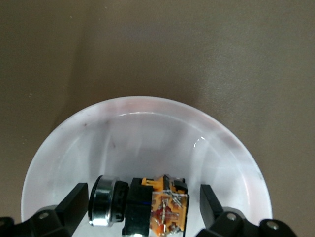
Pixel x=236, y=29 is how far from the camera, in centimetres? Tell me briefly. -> Looking through the camera, pixel x=236, y=29 is about 13.7 centimetres away.
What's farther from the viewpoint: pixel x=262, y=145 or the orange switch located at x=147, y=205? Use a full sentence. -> Given pixel x=262, y=145 and the orange switch located at x=147, y=205, the farther one from the lens is pixel x=262, y=145.
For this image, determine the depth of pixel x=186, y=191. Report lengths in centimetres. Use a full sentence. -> In this image, the depth of pixel x=186, y=191 is roughly 13.4 centimetres.
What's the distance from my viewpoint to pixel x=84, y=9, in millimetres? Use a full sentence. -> From where the picture was taken, pixel x=84, y=9 is about 143 millimetres away.
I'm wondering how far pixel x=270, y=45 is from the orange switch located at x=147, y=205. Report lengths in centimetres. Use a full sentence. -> The distance separating the orange switch located at x=147, y=205 and pixel x=270, y=45 is roughly 14.2 centimetres.
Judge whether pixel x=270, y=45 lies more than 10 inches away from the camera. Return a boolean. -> False
